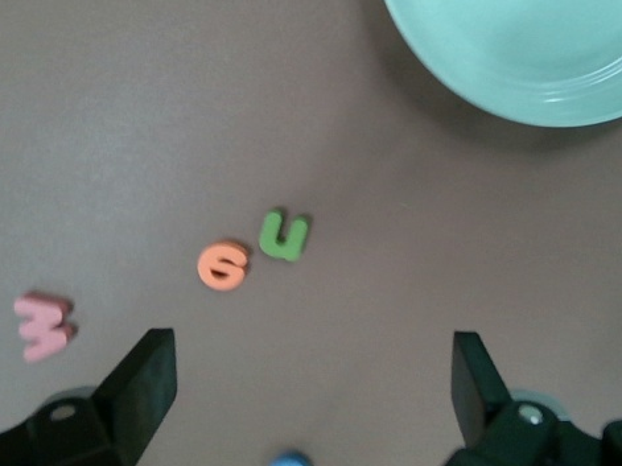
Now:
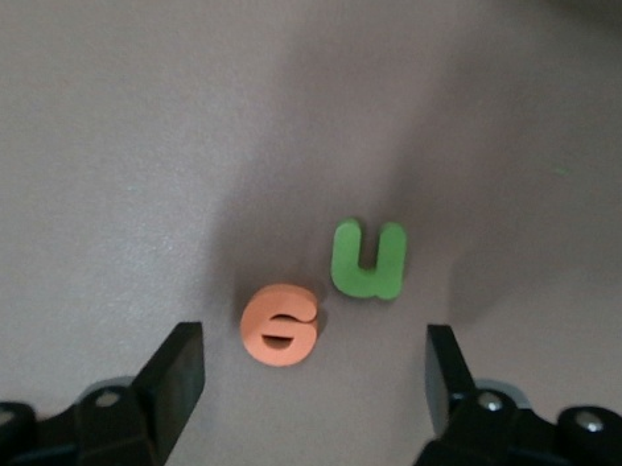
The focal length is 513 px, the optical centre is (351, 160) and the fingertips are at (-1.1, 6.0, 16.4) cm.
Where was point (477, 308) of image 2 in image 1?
[344, 274]
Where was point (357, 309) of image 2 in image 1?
[271, 264]
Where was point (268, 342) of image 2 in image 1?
[213, 275]
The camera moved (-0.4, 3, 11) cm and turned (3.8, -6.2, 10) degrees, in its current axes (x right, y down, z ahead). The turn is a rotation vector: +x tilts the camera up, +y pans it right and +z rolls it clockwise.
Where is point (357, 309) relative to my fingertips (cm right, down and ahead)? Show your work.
Match in image 1: (271, 264)
Lens distortion: small
Corrected for the turn = (271, 264) rotated by (-3.8, 6.2, -10) degrees = (348, 306)
Shift in x = 348 - 357 = -9 px, too small to triangulate
Depth by eye: about 17.4 cm
Right of the camera = (x - centre x) * depth / focal length = (357 - 351) * 17.4 / 513 = 0.2 cm
Down from the camera = (y - centre y) * depth / focal length = (309 - 160) * 17.4 / 513 = 5.1 cm
Offset = (right, down, depth) - fingertips = (0.2, 5.1, 17.4) - (-1.1, 6.0, 16.4) = (1.3, -0.9, 1.0) cm
If I closed now, would that point be between the fingertips? maybe
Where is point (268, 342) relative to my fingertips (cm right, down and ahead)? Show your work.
Match in image 1: (213, 275)
Lens distortion: small, but the parallax is too slight for a reliable depth
Depth by eye: about 17.2 cm
Right of the camera = (x - centre x) * depth / focal length = (268 - 351) * 17.2 / 513 = -2.8 cm
Down from the camera = (y - centre y) * depth / focal length = (342 - 160) * 17.2 / 513 = 6.1 cm
Offset = (right, down, depth) - fingertips = (-2.8, 6.1, 17.2) - (-1.1, 6.0, 16.4) = (-1.7, 0.1, 0.8) cm
If I closed now, would that point be between the fingertips? maybe
